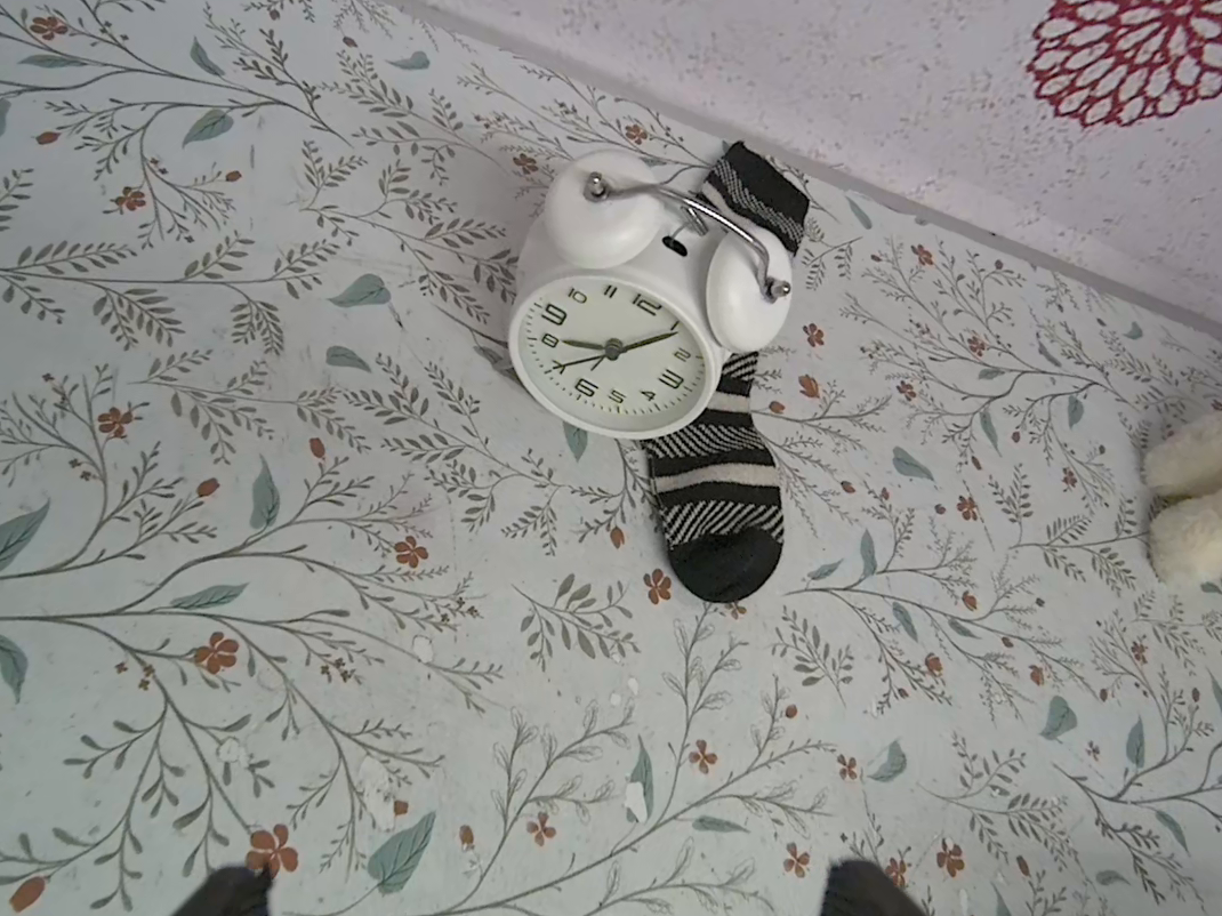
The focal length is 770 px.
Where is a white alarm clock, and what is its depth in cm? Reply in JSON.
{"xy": [653, 288], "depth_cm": 31.9}
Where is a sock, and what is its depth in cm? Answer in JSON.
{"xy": [714, 473], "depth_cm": 41.5}
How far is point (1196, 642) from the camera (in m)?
0.51
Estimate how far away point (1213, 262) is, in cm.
65.9
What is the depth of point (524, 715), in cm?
34.2
